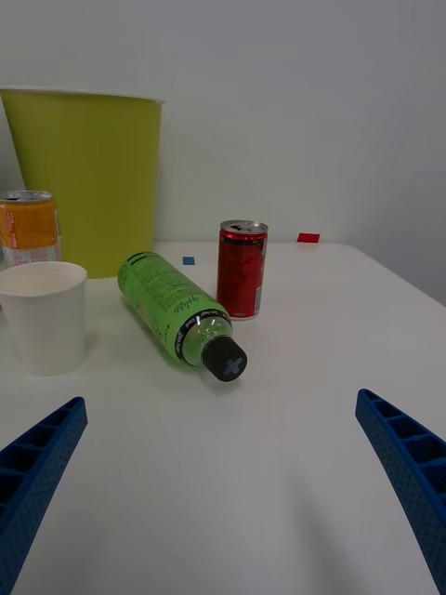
<question>Verify: width of the upright red can > 10 cm?</question>
<answer>nope</answer>
<question>i need the depth for the upright red can
Give it in cm. Leave out the unit.</question>
<answer>38.7</answer>
<question>If you measured the upright red can with a tape, what would you get along its longest side, in cm? Leave out the unit.</question>
<answer>11.2</answer>
